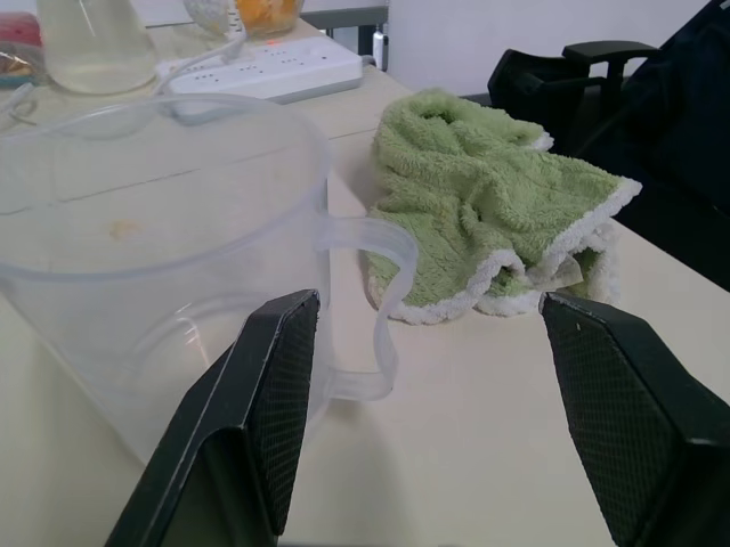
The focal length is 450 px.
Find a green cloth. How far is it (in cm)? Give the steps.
Position in the image: (505, 217)
Edge pixels: (376, 205), (615, 213)
Span in the image = sqrt((615 - 376)^2 + (213 - 205)^2) = 239 px
Actual span ≈ 13.0 cm
Depth = focal length * actual span / span in the image = 450 * 13.0 / 239 = 24.5 cm
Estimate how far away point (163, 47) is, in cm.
51.4
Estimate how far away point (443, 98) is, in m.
0.274
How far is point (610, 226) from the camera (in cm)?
23.6
